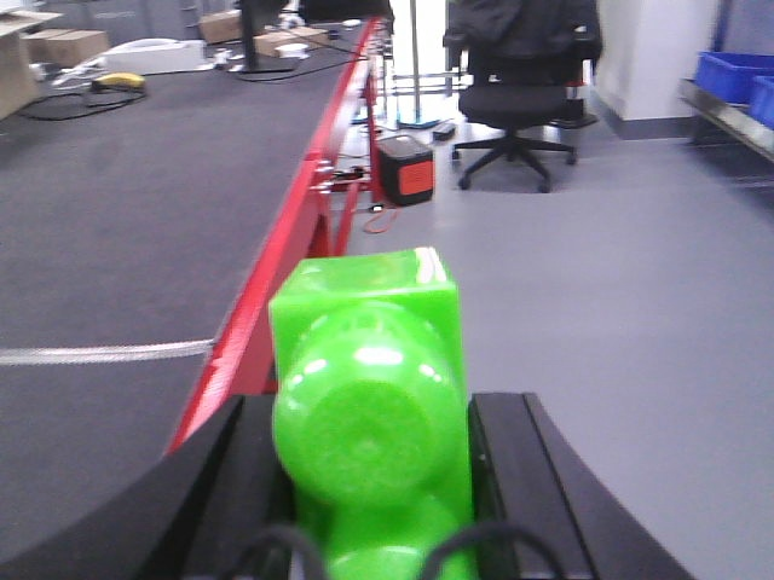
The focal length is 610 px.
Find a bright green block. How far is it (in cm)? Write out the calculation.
Location: (371, 423)
Endpoints: (274, 420), (465, 411)
Size in the image = √((465 - 274)² + (420 - 411)²) = 191 px
True size ≈ 3.0 cm
Distance = focal length · true size / size in the image = 610 · 3.0 / 191 = 9.6 cm
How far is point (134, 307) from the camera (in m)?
0.82
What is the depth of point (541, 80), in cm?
300.1
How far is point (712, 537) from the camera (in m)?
1.31
